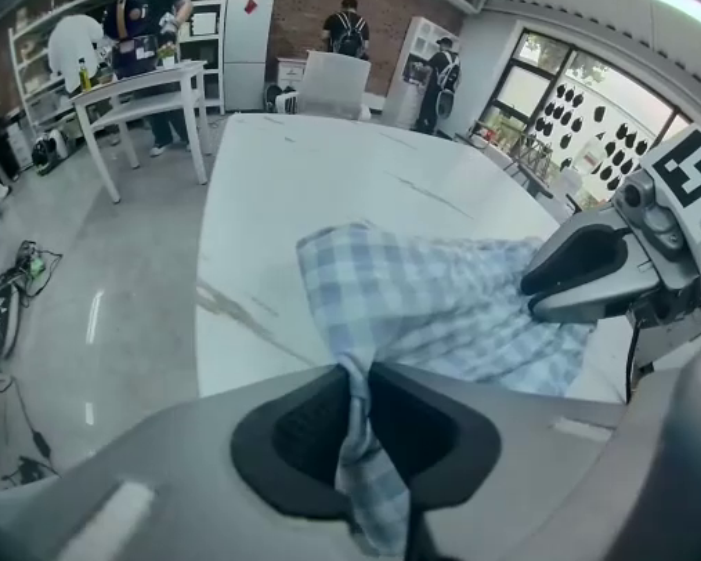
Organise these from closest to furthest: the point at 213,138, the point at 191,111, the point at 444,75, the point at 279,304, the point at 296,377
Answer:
the point at 296,377, the point at 279,304, the point at 191,111, the point at 213,138, the point at 444,75

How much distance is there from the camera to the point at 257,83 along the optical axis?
73.44 inches

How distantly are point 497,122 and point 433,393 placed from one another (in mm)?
4521

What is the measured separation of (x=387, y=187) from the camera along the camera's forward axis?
254 millimetres

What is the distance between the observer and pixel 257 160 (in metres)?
0.225

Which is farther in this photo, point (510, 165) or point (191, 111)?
point (510, 165)

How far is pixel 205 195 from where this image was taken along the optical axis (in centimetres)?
118.4

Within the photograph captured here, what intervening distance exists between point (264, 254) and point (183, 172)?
1.855m

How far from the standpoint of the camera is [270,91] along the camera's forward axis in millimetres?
1972

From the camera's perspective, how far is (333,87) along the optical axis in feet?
3.673

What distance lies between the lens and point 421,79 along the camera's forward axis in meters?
2.588

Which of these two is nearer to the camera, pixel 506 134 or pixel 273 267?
pixel 273 267

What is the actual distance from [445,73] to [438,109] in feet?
2.124

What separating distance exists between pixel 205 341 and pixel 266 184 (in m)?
0.168

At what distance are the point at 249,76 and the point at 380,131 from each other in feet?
9.543

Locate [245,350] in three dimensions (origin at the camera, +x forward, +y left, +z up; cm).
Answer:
(11.8, 6.3, -4.3)

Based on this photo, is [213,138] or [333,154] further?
[213,138]

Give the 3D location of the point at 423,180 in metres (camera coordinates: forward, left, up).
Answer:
(0.295, -0.116, 0.157)

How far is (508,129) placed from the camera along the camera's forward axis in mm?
2459

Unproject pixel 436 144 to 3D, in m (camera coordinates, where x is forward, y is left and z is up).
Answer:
(0.439, -0.217, 0.341)

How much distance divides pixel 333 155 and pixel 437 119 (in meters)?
4.069

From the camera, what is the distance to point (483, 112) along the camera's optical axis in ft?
8.796

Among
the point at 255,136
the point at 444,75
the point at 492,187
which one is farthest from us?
the point at 444,75
